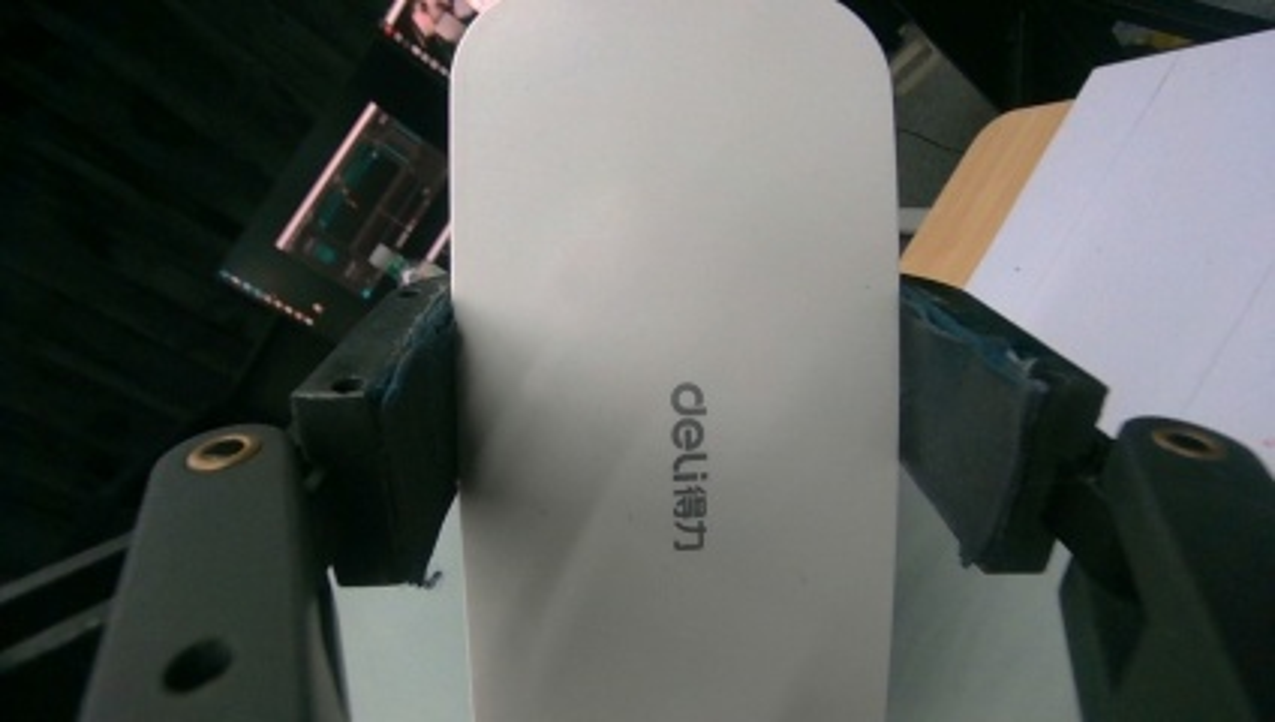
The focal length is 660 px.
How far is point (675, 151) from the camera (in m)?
0.09
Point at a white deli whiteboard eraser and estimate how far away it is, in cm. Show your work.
Position in the image: (675, 278)
Edges: (461, 361), (894, 361)
Span in pixels = 894 − 461 = 433 px
Actual span ≈ 6.1 cm
Distance from the camera = focal length × actual span ÷ span in pixels = 660 × 6.1 ÷ 433 = 9.3 cm
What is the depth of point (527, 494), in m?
0.09
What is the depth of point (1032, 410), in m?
0.07
